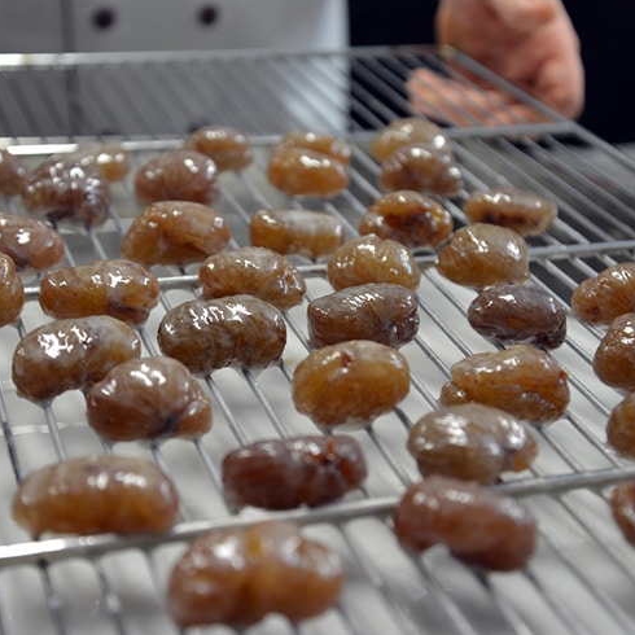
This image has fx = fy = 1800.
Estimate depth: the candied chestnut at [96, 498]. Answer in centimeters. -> about 38.2 cm
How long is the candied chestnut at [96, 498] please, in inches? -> about 1.4 in
